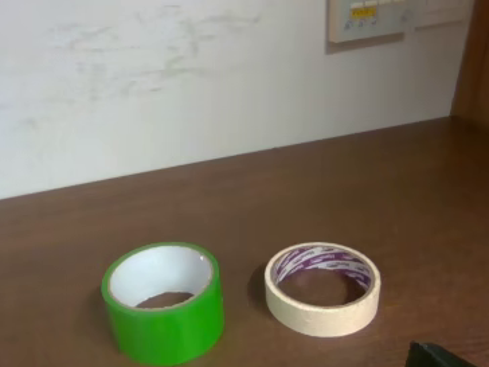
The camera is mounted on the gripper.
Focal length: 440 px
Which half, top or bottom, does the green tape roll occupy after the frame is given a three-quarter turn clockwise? bottom
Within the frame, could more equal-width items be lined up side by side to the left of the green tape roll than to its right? no
